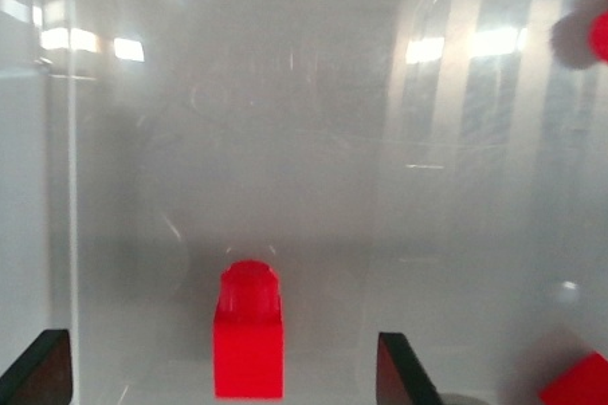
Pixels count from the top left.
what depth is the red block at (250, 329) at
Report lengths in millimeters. 223 mm
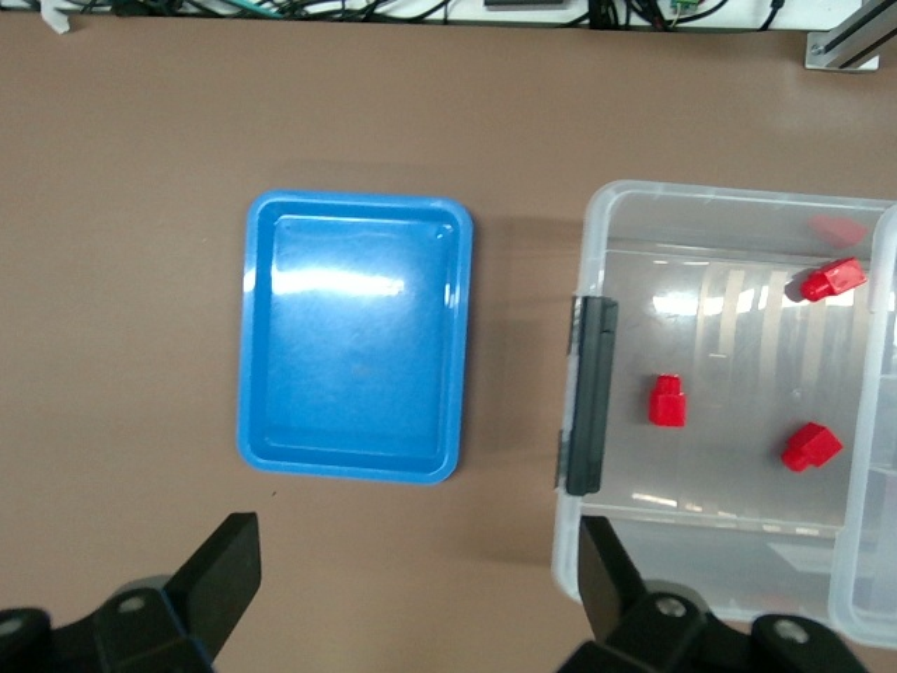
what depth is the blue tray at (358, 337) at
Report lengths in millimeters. 660 mm
